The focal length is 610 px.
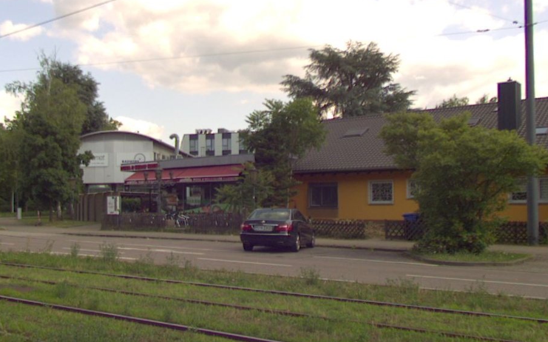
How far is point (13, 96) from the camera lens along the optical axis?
4760 cm

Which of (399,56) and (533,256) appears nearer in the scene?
(533,256)

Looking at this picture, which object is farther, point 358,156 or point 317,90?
point 317,90

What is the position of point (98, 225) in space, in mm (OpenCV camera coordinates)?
(-12271, 3692, 41089)

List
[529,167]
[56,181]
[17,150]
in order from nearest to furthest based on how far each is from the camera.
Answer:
[529,167] → [56,181] → [17,150]

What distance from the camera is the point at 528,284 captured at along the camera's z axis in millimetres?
12310

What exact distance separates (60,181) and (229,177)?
15.5 meters

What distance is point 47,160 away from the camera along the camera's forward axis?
41.2 meters

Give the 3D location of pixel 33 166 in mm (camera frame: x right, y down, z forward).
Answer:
(-17028, -342, 41186)

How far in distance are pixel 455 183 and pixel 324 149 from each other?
63.4 ft

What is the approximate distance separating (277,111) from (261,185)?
5.68 meters

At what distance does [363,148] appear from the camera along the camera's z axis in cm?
3659

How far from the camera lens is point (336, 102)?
60747 mm

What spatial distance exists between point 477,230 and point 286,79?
159 feet

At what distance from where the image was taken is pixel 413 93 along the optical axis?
67.0 metres

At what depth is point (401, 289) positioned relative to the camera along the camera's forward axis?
10.00 meters

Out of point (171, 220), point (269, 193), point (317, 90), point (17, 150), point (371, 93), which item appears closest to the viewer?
point (269, 193)

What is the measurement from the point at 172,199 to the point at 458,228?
23.5 m

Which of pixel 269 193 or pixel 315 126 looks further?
pixel 315 126

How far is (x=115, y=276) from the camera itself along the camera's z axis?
11.5 meters

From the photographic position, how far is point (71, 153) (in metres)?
43.3

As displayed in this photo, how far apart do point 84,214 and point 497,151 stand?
39450 millimetres

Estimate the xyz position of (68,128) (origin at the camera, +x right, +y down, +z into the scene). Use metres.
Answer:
(-15.29, -3.12, 43.64)
